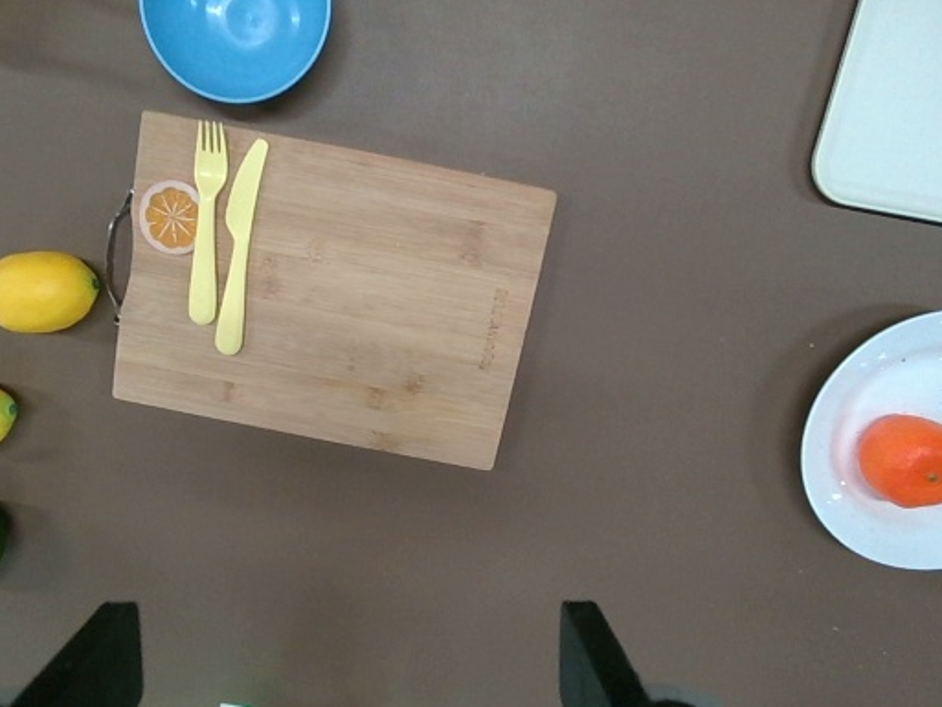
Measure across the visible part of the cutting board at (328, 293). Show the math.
True size ≈ 32.2 cm
Edge pixels: (133, 254), (524, 332)
Apparent size = √((524 − 133)² + (332 − 254)²) = 399 px
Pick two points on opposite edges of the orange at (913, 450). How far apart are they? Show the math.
True size ≈ 7.2 cm
Edge pixels: (913, 415), (913, 505)
Apparent size = 505 − 415 = 90 px
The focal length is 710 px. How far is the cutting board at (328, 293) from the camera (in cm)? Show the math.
Depth = focal length × true size ÷ apparent size = 710 × 32.2 ÷ 399 = 57.3 cm
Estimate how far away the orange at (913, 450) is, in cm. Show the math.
Depth = focal length × true size ÷ apparent size = 710 × 7.2 ÷ 90 = 56.8 cm
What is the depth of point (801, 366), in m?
0.59
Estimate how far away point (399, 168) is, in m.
0.55
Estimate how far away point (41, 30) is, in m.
0.55
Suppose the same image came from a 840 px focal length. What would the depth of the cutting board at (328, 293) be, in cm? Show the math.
Depth = focal length × true size ÷ apparent size = 840 × 32.2 ÷ 399 = 67.8 cm
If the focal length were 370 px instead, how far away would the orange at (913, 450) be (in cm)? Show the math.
Depth = focal length × true size ÷ apparent size = 370 × 7.2 ÷ 90 = 29.6 cm
